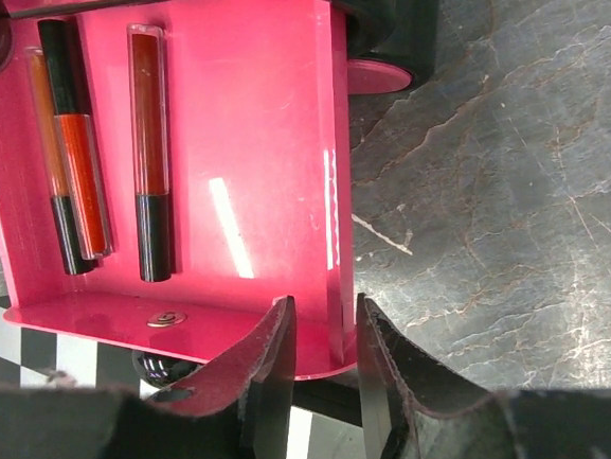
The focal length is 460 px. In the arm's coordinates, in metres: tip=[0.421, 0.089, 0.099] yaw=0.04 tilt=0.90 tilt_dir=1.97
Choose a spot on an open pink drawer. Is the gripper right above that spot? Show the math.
Open pink drawer: at (234, 159)
Spot straight below the gripper: (325, 307)
Offset right in the image ≈ -0.047 m
Offset up in the image ≈ 0.052 m
Image right, in the arm's axes = (cos(yaw), sin(yaw)) = (cos(0.04), sin(0.04)) = (0.999, 0.040)
Image up, in the arm's axes = (-sin(yaw), cos(yaw)) = (-0.040, 0.999)
Move = offset right · image right + offset up · image up = -0.047 · (0.999, 0.040) + 0.052 · (-0.040, 0.999) = (-0.049, 0.050) m
New position = tip + move = (0.421, 0.089) + (-0.049, 0.050) = (0.372, 0.139) m
Length of the move = √((-0.049)² + 0.050²) = 0.070 m
Lined up (within 0.02 m)? 0.070 ≥ 0.02, so no
